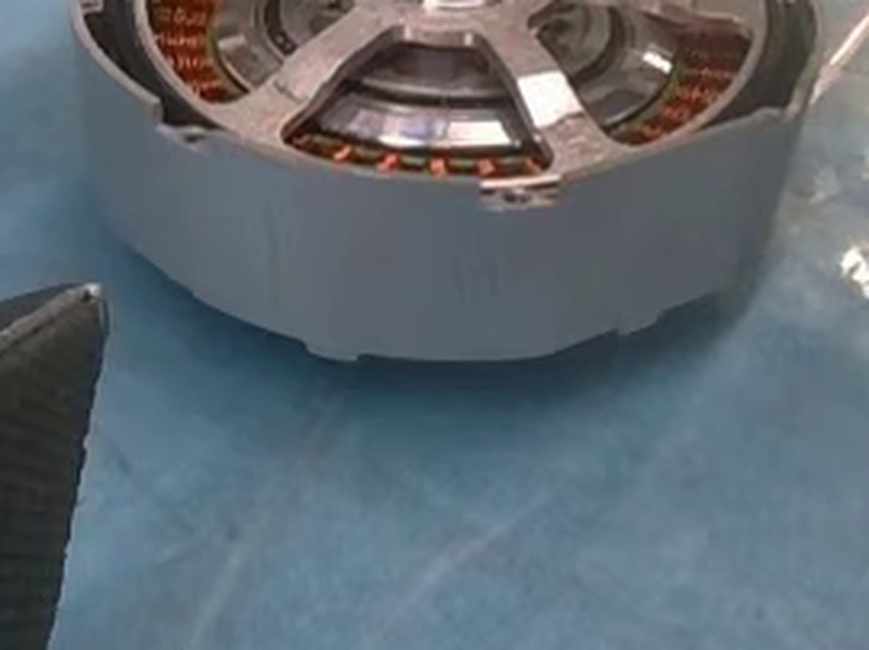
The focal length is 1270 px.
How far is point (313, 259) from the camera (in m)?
0.13
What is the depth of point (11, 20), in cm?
21.8
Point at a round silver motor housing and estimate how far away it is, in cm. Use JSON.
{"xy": [345, 259], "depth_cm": 12.8}
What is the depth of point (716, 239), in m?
0.14
